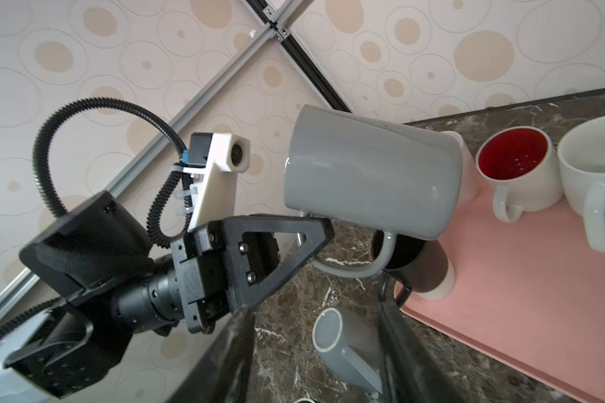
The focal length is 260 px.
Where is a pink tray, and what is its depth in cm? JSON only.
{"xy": [582, 315], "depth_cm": 26.9}
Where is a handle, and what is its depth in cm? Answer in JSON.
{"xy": [602, 233], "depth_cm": 26.0}
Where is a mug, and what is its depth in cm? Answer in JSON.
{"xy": [517, 161], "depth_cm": 37.8}
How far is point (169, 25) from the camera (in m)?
0.635
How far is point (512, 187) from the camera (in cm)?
33.3
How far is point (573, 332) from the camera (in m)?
0.266
